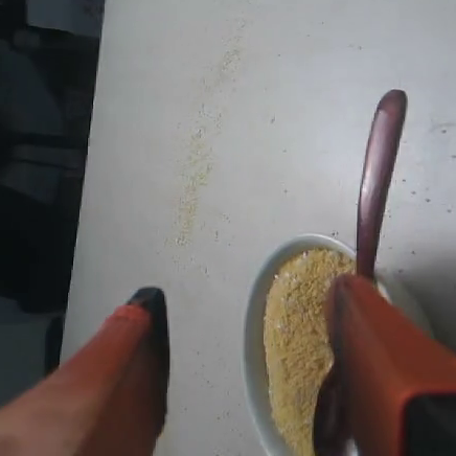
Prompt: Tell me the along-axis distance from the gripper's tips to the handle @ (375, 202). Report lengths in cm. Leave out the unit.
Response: 10.1

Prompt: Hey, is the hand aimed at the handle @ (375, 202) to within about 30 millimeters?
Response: No.

